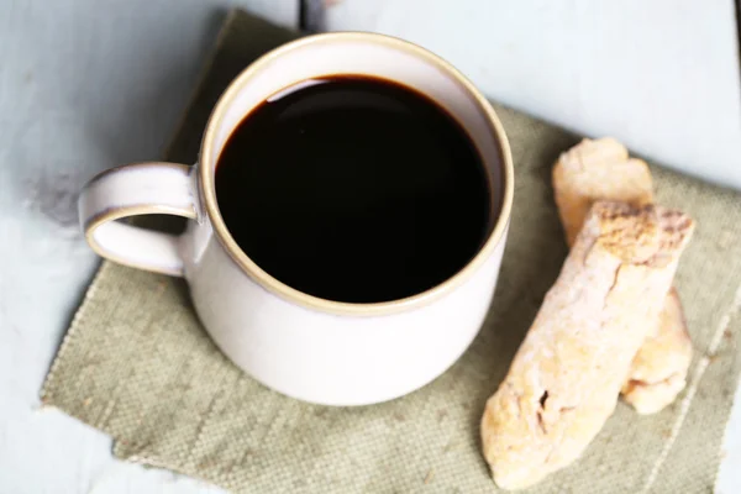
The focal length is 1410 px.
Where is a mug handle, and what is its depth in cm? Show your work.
Position in the image: (135, 203)
Edges: (89, 243), (193, 178)
Apparent size = √((193 − 89)² + (243 − 178)²) = 123 px
Real size ≈ 3.3 cm
Depth = focal length × real size ÷ apparent size = 1410 × 3.3 ÷ 123 = 37.8 cm
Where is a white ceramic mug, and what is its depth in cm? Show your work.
Position in the image: (276, 308)
Edges: (83, 193), (494, 282)
Apparent size = √((494 − 83)² + (282 − 193)²) = 421 px
Real size ≈ 11.7 cm
Depth = focal length × real size ÷ apparent size = 1410 × 11.7 ÷ 421 = 39.2 cm
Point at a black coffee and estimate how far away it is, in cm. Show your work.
Position in the image: (355, 190)
Edges: (216, 168), (493, 213)
Apparent size = √((493 − 216)² + (213 − 168)²) = 281 px
Real size ≈ 8.0 cm
Depth = focal length × real size ÷ apparent size = 1410 × 8.0 ÷ 281 = 40.1 cm
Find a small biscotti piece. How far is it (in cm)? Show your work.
Position in the image: (583, 342)
Edges: (502, 485), (655, 206)
Apparent size = √((655 − 502)² + (485 − 206)²) = 318 px
Real size ≈ 9.7 cm
Depth = focal length × real size ÷ apparent size = 1410 × 9.7 ÷ 318 = 43.0 cm
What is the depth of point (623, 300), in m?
0.428
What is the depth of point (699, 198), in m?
0.467
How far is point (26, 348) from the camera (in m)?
0.448
